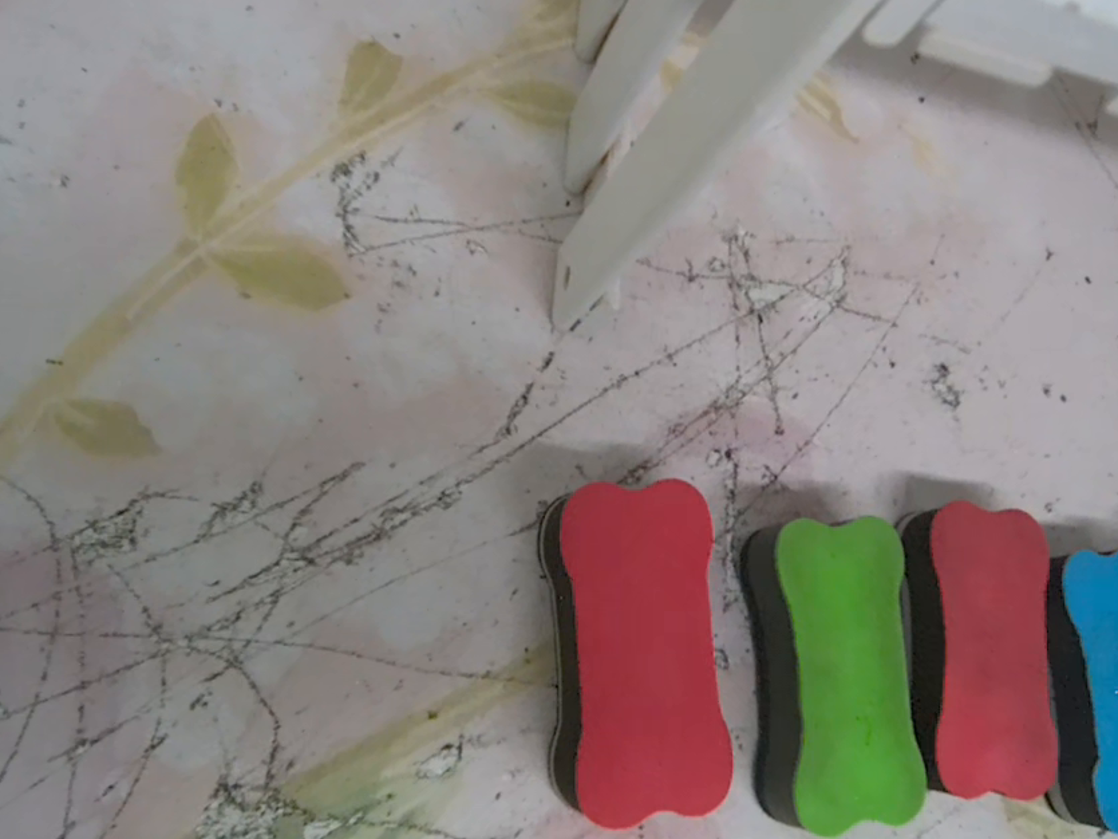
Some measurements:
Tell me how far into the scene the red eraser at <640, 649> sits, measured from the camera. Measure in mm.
204 millimetres.
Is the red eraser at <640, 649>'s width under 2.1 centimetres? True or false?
False.
